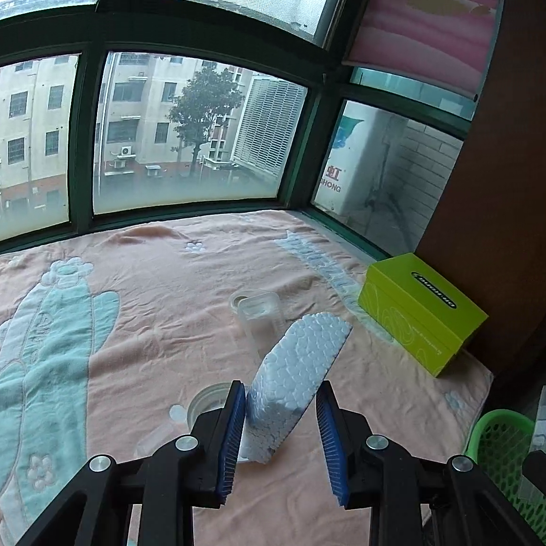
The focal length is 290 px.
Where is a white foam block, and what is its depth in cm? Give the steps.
Pixel: (298, 369)
Endpoints: (257, 371), (310, 402)
Apparent size = sqrt((310 - 257)^2 + (402 - 371)^2) = 61 px
Actual size ≈ 2.3 cm
Depth = focal length * actual size / apparent size = 290 * 2.3 / 61 = 10.9 cm
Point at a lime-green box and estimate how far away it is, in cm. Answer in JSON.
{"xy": [420, 307], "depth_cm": 41.4}
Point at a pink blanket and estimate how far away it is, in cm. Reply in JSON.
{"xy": [138, 326], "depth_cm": 36.1}
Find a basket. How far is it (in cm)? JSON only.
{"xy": [498, 425], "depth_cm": 33.5}
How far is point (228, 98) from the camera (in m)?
0.549
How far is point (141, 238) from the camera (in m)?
0.532
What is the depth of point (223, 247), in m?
0.578
